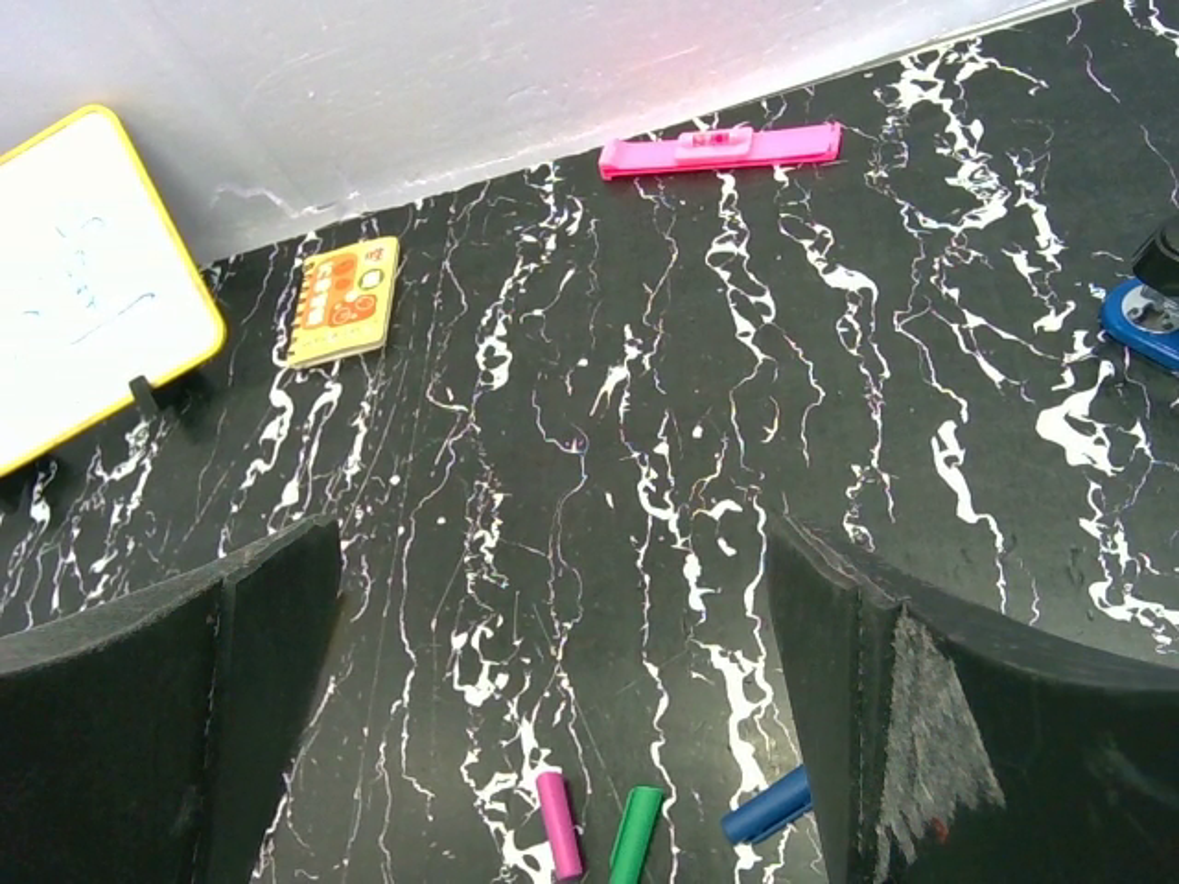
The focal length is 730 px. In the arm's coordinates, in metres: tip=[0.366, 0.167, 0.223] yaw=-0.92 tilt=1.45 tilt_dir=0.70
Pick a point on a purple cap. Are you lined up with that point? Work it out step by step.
Purple cap: pixel (557, 822)
Going straight down, the gripper lands at: (740, 719)
Offset right in the picture ~ -0.080 m
Offset up in the picture ~ -0.038 m
Picture right, in the arm's axes = (cos(yaw), sin(yaw)) = (cos(-0.92), sin(-0.92)) = (0.606, -0.796)
Picture up, in the arm's axes = (-sin(yaw), cos(yaw)) = (0.796, 0.606)
Move = offset right * picture right + offset up * picture up = -0.080 * (0.606, -0.796) + (-0.038) * (0.796, 0.606) = (-0.079, 0.041) m
Target = tip + move = (0.366, 0.167) + (-0.079, 0.041) = (0.287, 0.208) m
Length of the move = sqrt((-0.079)**2 + 0.041**2) = 0.089 m
Lined up (within 0.02 m)? 0.089 >= 0.02, so no
